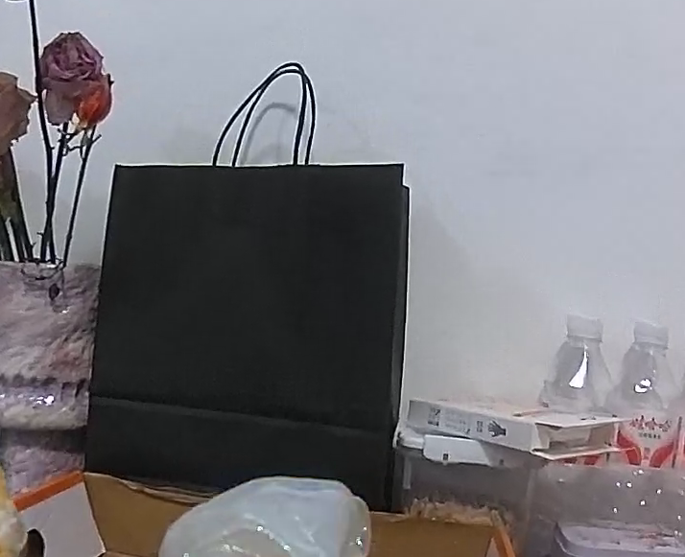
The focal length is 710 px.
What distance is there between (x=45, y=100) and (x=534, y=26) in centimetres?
44.1

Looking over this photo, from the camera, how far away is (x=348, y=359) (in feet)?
1.737

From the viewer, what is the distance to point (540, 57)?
635 mm

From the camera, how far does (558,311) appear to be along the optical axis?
620 mm

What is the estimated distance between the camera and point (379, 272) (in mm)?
527

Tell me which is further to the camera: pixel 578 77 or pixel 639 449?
pixel 578 77

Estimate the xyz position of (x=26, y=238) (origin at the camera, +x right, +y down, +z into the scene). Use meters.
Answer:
(-0.281, -0.044, 0.597)

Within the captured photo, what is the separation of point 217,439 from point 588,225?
37.6cm

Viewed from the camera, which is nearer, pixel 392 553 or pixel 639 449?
pixel 392 553

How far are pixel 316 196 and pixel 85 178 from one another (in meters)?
0.285

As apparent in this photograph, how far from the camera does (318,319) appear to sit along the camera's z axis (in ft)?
1.764

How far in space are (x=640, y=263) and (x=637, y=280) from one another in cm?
1.6

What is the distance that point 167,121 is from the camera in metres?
0.686

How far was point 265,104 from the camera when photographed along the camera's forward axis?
0.671m

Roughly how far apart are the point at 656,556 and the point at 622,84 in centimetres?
41.5

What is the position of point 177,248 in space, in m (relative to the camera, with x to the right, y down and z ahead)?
(-0.132, -0.026, 0.566)

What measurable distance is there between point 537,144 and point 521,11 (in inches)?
5.28

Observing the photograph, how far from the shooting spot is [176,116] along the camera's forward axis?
0.685 m

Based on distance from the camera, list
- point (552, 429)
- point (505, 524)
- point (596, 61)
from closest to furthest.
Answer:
point (552, 429)
point (505, 524)
point (596, 61)

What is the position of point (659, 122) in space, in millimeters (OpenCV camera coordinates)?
(298, -156, 614)

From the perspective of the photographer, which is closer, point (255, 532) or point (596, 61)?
point (255, 532)

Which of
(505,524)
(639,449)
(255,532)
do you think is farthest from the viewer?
(639,449)

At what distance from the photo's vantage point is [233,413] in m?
0.544
